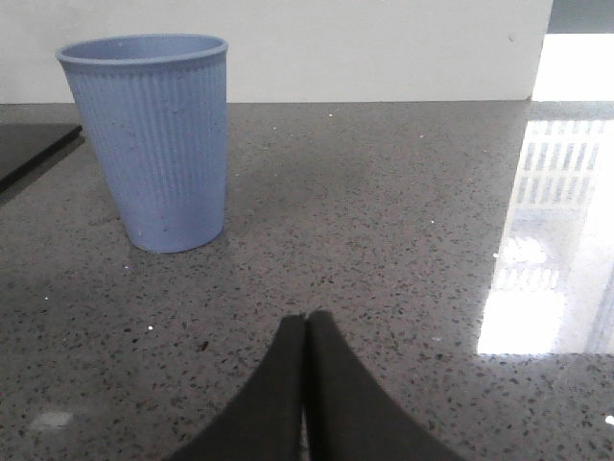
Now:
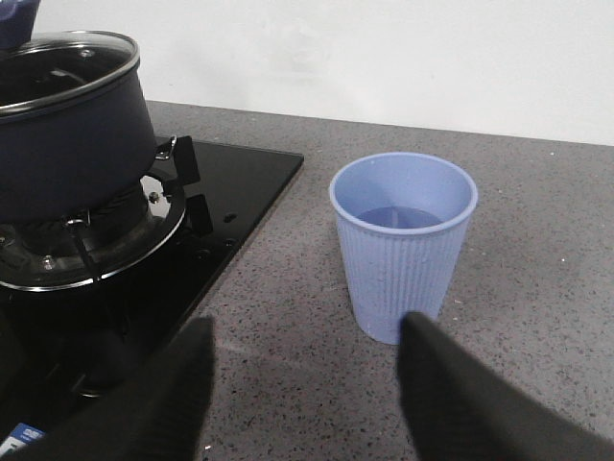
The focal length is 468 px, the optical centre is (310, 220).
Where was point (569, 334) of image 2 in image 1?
[356, 216]
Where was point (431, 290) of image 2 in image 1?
[197, 160]
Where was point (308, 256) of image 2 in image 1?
[76, 200]
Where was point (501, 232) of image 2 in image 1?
[292, 160]
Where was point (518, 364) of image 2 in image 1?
[309, 244]
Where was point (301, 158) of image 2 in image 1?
[78, 126]
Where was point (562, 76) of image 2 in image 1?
[333, 38]
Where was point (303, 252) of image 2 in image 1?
[70, 197]
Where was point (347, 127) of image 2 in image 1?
hidden
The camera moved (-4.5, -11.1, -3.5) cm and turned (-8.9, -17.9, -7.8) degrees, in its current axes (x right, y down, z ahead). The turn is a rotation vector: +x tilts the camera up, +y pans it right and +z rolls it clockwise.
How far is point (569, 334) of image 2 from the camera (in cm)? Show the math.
Same point in image 1: (356, 216)
Lens distortion: small
Corrected for the turn = (356, 216) rotated by (8.9, 17.9, 7.8) degrees = (521, 156)
Parallax in y = 156 − 334 = -178 px
Pixels from centre = 156 − 220 = -64 px
Depth = (focal length × move down − pixels from centre × move ahead) / parallax = (468 × (-11.1) − (-64) × (-3.5)) / (-178) = (-5194.8 − 224) / (-178) = -5418.8 / (-178) = 30.4 cm
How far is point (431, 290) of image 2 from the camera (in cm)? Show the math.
Same point in image 1: (197, 160)
Lens distortion: small
Corrected for the turn = (197, 160) rotated by (8.9, 17.9, 7.8) degrees = (358, 81)
Parallax in y = 81 − 290 = -209 px
Pixels from centre = 81 − 220 = -139 px
Depth = (focal length × move down − pixels from centre × move ahead) / parallax = (468 × (-11.1) − (-139) × (-3.5)) / (-209) = (-5194.8 − 486.5) / (-209) = -5681.3 / (-209) = 27.2 cm
